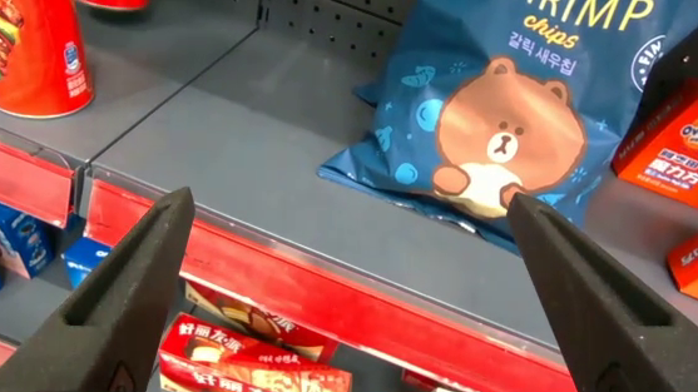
width check, the bear at (509,129) vs 200 mm: is it wider Answer: No
Estimate, in the real 3D scene, the distance from the blue bag at (506,92) to the bear at (509,129). (Unit: mm) Answer: 25
What's the depth of the red strip at (347,311) in this frame? (Unit: mm) Answer: 261
